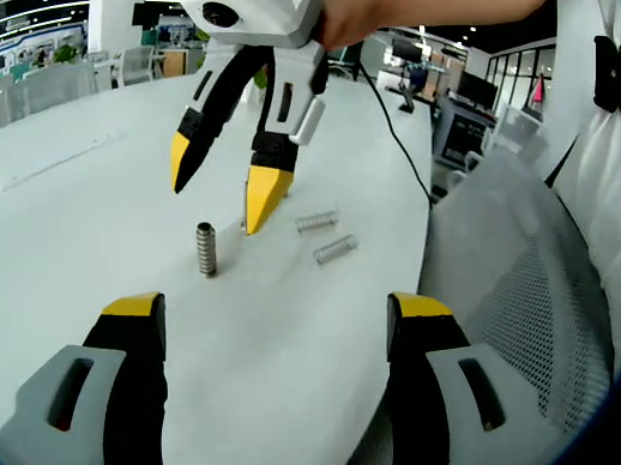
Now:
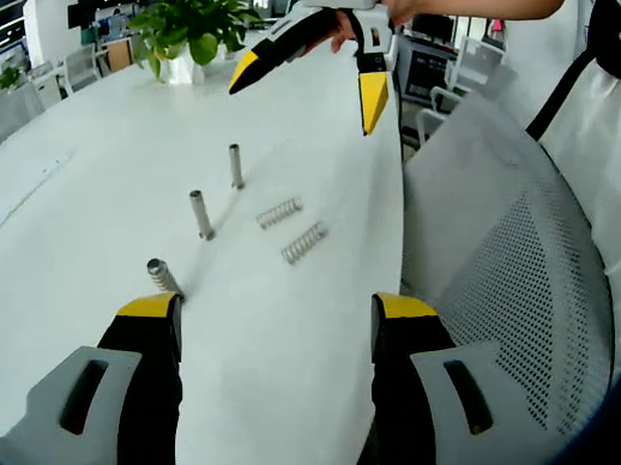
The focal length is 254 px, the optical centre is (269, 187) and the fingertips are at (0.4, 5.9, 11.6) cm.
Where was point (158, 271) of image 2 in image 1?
[207, 234]
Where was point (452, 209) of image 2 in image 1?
[468, 246]
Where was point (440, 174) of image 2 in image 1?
[461, 219]
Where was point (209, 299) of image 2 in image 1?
[238, 283]
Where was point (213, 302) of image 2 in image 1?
[241, 288]
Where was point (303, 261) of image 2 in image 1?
[332, 266]
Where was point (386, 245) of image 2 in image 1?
[407, 262]
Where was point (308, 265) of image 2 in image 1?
[336, 269]
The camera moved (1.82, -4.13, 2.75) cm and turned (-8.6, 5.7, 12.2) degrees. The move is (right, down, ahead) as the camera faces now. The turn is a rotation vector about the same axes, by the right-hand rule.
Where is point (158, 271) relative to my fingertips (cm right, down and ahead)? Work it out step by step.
Match in image 1: (207, 234)
Lens distortion: too large to triangulate
Estimated depth ≈ 16.3 cm
Right of the camera ≈ -7.9 cm
Down from the camera ≈ 6.0 cm
From the fingertips = (right, down, depth) - fingertips = (-7.9, 6.0, 16.3) - (0.4, 5.9, 11.6) = (-8.3, 0.1, 4.7) cm
Would closing now pinch that exact spot? no
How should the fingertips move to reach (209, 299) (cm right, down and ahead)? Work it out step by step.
Match in image 1: (238, 283)
Lens distortion: too large to triangulate
Estimated depth ≈ 20.3 cm
Right of the camera ≈ -5.3 cm
Down from the camera ≈ 9.8 cm
From the fingertips = (right, down, depth) - fingertips = (-5.3, 9.8, 20.3) - (0.4, 5.9, 11.6) = (-5.7, 3.9, 8.7) cm
Would closing now pinch that exact spot? no
